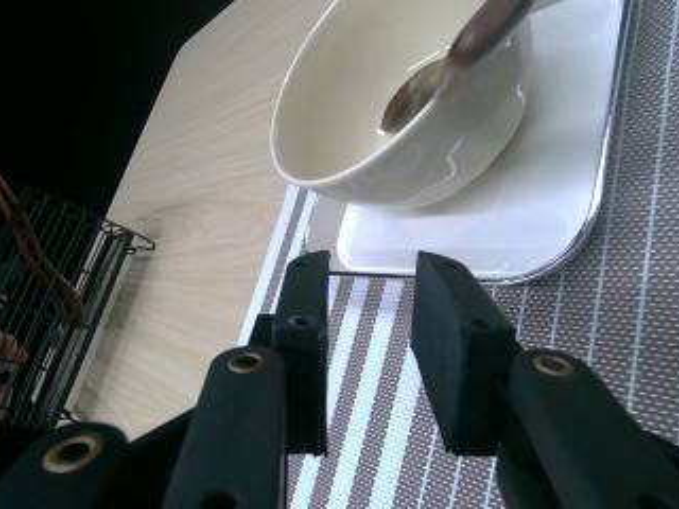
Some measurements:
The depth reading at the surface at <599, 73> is 19 cm.
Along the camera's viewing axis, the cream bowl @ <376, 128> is 25 cm out.
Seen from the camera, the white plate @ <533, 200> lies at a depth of 19 cm.
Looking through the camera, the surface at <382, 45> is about 24 cm away.
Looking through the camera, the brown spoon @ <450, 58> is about 15 cm away.
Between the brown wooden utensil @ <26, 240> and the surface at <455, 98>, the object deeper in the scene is the brown wooden utensil @ <26, 240>.
